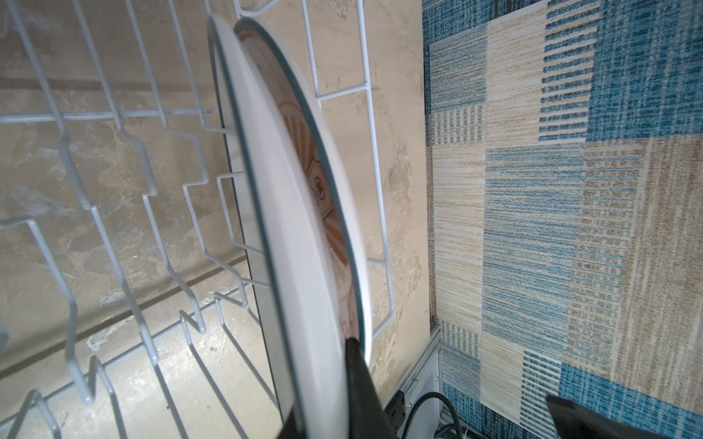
the point at [544, 144] z distance from camera: 0.431m
proximity winner the point at [465, 256] vs the point at [104, 345]: The point at [104, 345]
the point at [560, 65] z-depth: 0.394m
camera range to the point at [101, 274]: 0.173m
